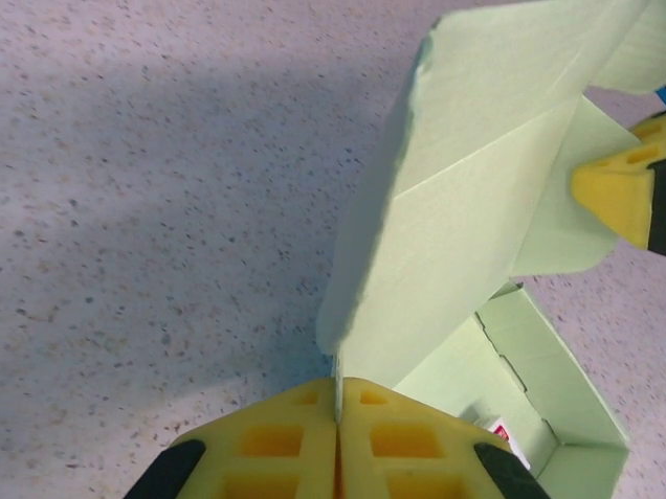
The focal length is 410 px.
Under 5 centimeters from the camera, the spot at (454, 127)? No
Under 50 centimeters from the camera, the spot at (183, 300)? Yes
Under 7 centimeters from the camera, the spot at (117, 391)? No
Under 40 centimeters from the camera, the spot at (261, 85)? Yes
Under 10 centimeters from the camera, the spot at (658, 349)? No
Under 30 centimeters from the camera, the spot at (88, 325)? Yes
